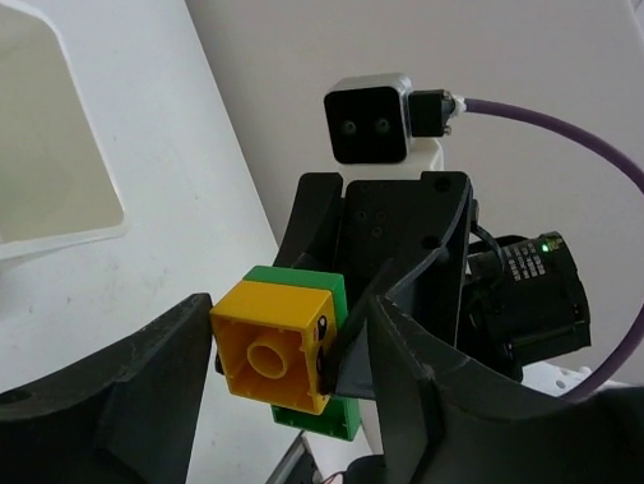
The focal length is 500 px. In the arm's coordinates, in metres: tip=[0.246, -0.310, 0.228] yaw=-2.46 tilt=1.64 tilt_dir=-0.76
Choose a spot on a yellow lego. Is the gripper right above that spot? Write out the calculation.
Yellow lego: pixel (277, 351)
Where the gripper would land: (297, 305)
Error right in the image ~ -0.001 m
Error up in the image ~ -0.015 m
Image right, in the arm's axes = (cos(yaw), sin(yaw)) = (cos(-2.46), sin(-2.46)) = (-0.777, -0.630)
Image up, in the arm's axes = (-sin(yaw), cos(yaw)) = (0.630, -0.777)
Move = error right * image right + error up * image up = -0.001 * (-0.777, -0.630) + (-0.015) * (0.630, -0.777) = (-0.009, 0.012) m
Goal = tip + move = (0.246, -0.310) + (-0.009, 0.012) = (0.237, -0.298) m
Distance to move = sqrt((-0.009)**2 + 0.012**2) = 0.015 m
Lined up (within 0.02 m)? 0.015 < 0.02, so yes
